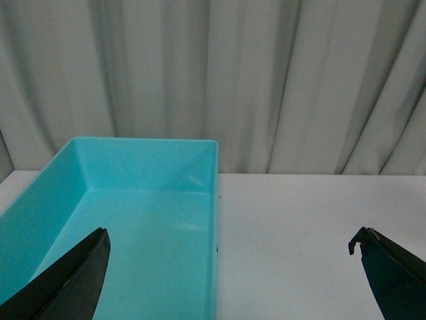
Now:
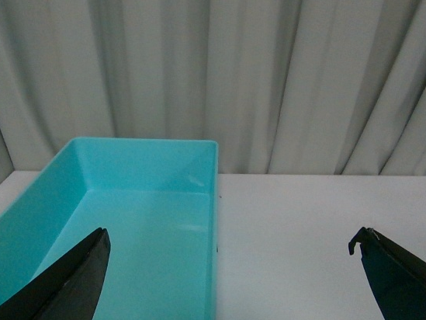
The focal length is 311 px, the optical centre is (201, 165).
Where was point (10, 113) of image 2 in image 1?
[10, 112]
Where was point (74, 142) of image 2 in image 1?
[73, 142]
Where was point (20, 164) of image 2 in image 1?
[20, 163]
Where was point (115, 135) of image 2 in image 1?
[115, 135]
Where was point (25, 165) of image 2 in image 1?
[24, 165]
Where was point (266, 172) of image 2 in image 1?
[266, 171]
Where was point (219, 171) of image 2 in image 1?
[220, 170]
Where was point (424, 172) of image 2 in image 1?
[425, 172]
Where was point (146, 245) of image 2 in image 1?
[146, 244]
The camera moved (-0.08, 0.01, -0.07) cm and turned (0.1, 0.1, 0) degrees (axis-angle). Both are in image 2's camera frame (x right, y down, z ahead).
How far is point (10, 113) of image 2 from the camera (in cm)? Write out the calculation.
Same point in image 1: (10, 112)
Lens distortion: small
With the camera's turn undone = (10, 112) rotated by (-0.1, -0.1, 0) degrees = (9, 113)
Disparity in x = 9 - 10 = -1 px, too small to triangulate
Depth: about 53.2 cm
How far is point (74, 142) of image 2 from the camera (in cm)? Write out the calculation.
Same point in image 1: (73, 142)
Lens distortion: small
With the camera's turn undone = (73, 142) rotated by (-0.1, -0.1, 0) degrees = (72, 143)
Disparity in x = 72 - 74 = -2 px, too small to triangulate
Depth: about 50.5 cm
